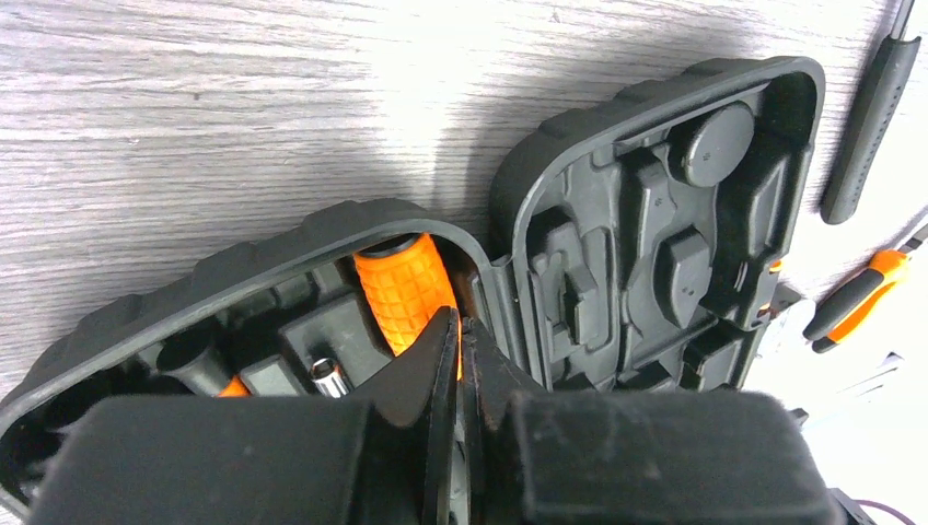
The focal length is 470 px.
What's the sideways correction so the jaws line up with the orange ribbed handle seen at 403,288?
Left by 14 mm.
